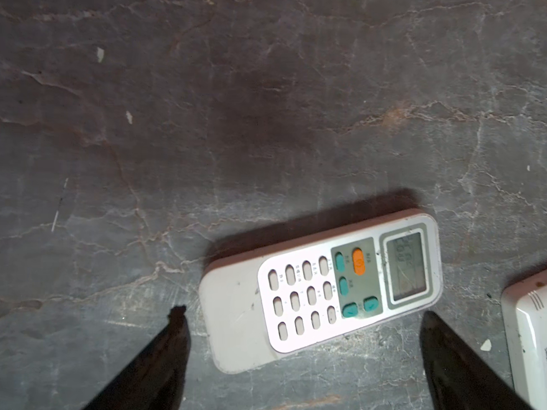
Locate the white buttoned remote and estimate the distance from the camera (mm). (319, 288), 156 mm
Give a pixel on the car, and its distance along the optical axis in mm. not visible
